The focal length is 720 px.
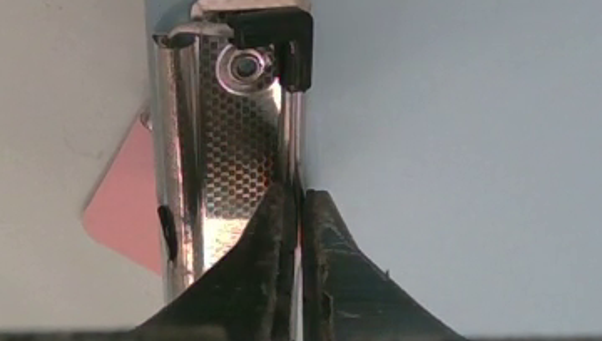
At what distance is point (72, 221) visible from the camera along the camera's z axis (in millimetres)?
303

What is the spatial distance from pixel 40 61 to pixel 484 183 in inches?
6.71

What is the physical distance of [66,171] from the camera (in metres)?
0.290

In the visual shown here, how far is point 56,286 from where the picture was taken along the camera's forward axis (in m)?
0.323

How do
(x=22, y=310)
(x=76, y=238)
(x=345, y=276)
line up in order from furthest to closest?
(x=22, y=310) > (x=76, y=238) > (x=345, y=276)

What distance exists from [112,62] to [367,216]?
11.0 centimetres

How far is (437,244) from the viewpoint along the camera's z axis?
0.909 feet

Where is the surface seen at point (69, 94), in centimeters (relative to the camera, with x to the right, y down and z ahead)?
(-8.8, -2.9, 27.2)

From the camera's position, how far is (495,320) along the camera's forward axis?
11.53 inches

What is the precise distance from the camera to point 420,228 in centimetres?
27.4

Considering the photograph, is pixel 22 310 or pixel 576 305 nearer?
pixel 576 305

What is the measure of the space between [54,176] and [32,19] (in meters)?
0.066

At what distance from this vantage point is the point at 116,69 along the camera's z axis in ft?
0.866

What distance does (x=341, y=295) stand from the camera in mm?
90

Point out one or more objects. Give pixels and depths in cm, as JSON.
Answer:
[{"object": "metal clip", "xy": [226, 147], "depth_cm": 15.3}]

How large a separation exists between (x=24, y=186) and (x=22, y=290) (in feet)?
0.187

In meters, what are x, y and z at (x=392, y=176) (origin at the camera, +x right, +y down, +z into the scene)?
(0.033, 0.002, 0.264)
